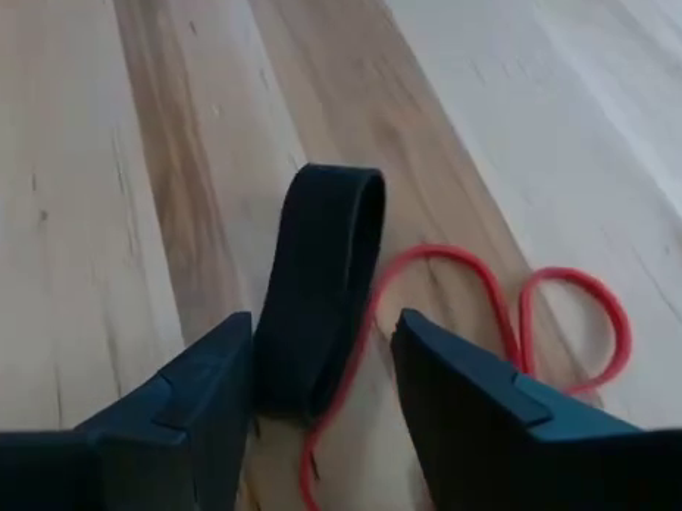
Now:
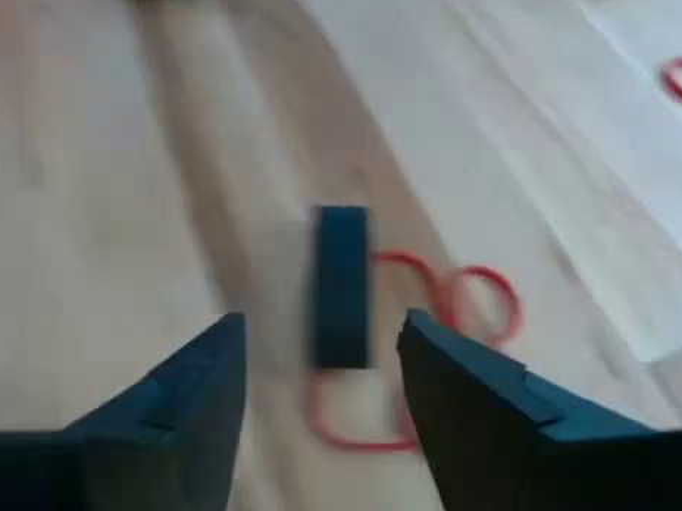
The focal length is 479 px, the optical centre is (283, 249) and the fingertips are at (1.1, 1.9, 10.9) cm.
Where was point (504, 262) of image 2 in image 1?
[604, 261]
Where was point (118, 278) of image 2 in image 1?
[48, 272]
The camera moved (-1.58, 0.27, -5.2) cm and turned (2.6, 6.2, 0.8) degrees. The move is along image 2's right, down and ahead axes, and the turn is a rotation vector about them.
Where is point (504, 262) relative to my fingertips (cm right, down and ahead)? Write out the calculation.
Match in image 1: (604, 261)
Lens distortion: small
Corrected for the turn = (604, 261) rotated by (-2.6, -6.2, -0.8) degrees = (534, 278)
Disparity in x = 534 − 504 = 30 px
Pixels from centre = 534 − 283 = 251 px
Depth = (focal length × move right − pixels from centre × move ahead) ÷ disparity = (479 × (-1.58) − 251 × (-5.2)) ÷ 30 = (-756.82 − (-1305.2)) ÷ 30 = 548.38 ÷ 30 = 18.3 cm
Right of the camera = (x − centre x) × depth ÷ focal length = (504 − 283) × 18.3 ÷ 479 = 8.4 cm
Down from the camera = (y − centre y) × depth ÷ focal length = (262 − 249) × 18.3 ÷ 479 = 0.5 cm
Offset = (right, down, depth) − fingertips = (8.4, 0.5, 18.3) − (1.1, 1.9, 10.9) = (7.3, -1.4, 7.4) cm
Between the fingers? no
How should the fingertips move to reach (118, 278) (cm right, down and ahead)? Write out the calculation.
Match in image 1: (48, 272)
Lens distortion: small
Corrected for the turn = (48, 272) rotated by (-2.6, -6.2, -0.8) degrees = (-21, 300)
Disparity in x = -21 − 118 = -139 px
Pixels from centre = -21 − 283 = -304 px
Depth = (focal length × move right − pixels from centre × move ahead) ÷ disparity = (479 × (-1.58) − (-304) × (-5.2)) ÷ (-139) = (-756.82 − 1580.8) ÷ (-139) = -2337.62 ÷ (-139) = 16.8 cm
Right of the camera = (x − centre x) × depth ÷ focal length = (118 − 283) × 16.8 ÷ 479 = -5.8 cm
Down from the camera = (y − centre y) × depth ÷ focal length = (278 − 249) × 16.8 ÷ 479 = 1.0 cm
Offset = (right, down, depth) − fingertips = (-5.8, 1.0, 16.8) − (1.1, 1.9, 10.9) = (-6.9, -0.9, 5.9) cm
Between the fingers? no
